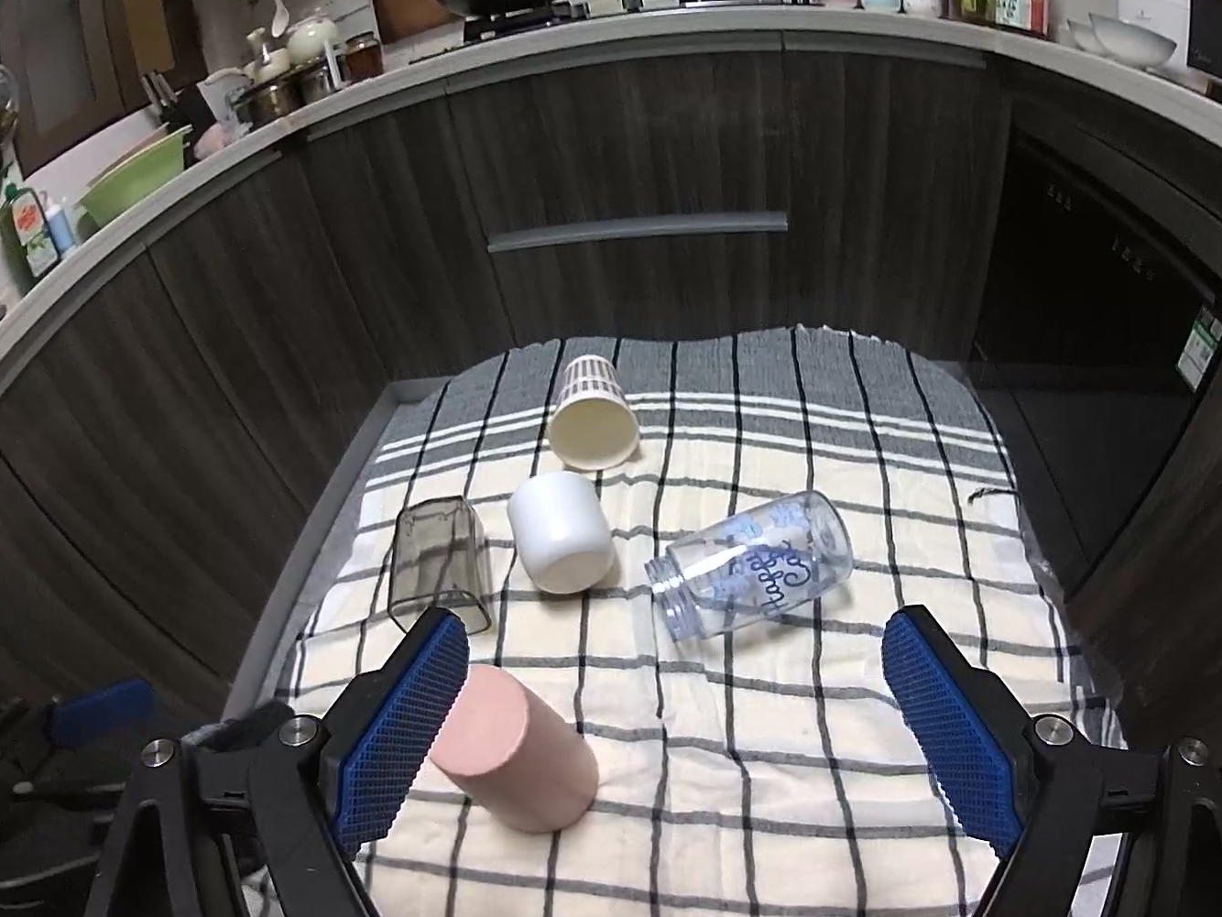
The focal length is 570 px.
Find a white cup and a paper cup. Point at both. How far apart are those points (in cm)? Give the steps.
White cup: at (561, 533), depth ≈ 35.6 cm
Paper cup: at (592, 430), depth ≈ 45.3 cm
Gap across the image ≈ 7.1 cm
Depth gap = 45.3 − 35.6 = 9.7 cm
Straight-line distance = √(gap across the image² + depth gap²) = √(7.1² + 9.7²) = 12.0 cm
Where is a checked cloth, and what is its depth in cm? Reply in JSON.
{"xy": [769, 852], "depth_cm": 25.2}
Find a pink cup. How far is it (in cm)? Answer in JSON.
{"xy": [506, 748], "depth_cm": 21.2}
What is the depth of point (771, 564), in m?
0.320
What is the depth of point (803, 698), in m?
0.319
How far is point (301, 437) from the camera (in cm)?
98.0
